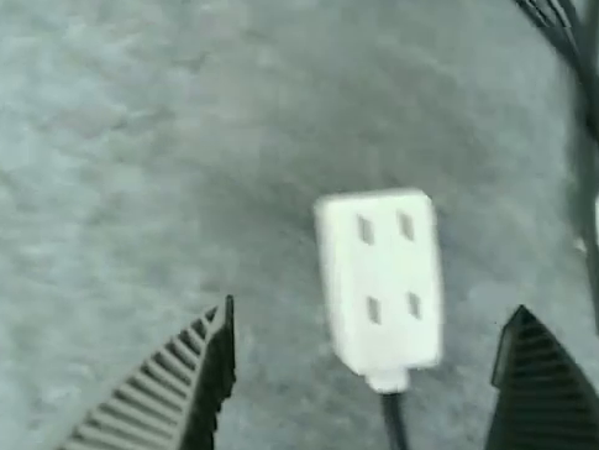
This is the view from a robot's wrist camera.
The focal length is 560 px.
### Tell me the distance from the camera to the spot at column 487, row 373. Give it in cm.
17.8 cm

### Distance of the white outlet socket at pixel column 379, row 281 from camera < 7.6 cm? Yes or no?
no

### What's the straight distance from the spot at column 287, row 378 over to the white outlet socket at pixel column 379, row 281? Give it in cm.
4.4 cm

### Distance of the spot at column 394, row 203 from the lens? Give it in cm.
15.3 cm

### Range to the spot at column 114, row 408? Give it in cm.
9.0 cm

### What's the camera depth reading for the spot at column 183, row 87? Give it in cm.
16.4 cm

